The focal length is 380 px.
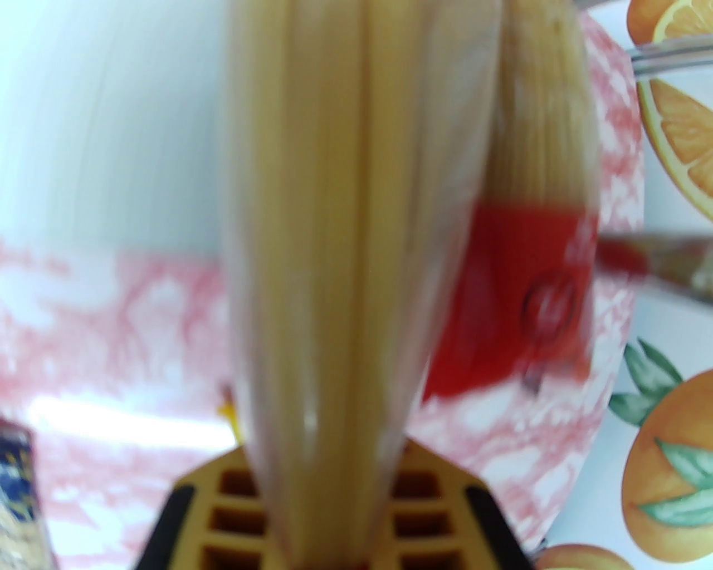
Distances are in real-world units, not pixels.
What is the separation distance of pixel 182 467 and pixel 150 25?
218 millimetres

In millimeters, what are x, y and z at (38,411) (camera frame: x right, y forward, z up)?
(-172, 147, -82)

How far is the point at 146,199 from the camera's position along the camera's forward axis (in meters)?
0.102

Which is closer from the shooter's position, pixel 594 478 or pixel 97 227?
pixel 97 227

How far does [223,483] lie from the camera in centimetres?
6.1

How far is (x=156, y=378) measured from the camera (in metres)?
0.170

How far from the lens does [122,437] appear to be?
16.6 centimetres

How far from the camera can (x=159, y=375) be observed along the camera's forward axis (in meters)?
0.171

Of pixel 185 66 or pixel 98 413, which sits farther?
pixel 98 413

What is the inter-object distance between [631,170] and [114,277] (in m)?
0.466

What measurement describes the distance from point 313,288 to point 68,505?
0.261 m

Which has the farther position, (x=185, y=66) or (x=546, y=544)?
(x=546, y=544)

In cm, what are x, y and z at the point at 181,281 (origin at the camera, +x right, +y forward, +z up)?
(-7.3, 17.0, -0.6)

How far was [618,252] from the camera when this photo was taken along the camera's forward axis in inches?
4.97

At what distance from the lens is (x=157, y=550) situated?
39 mm

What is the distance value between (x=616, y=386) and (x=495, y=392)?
280mm

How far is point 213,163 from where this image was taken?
0.107 meters
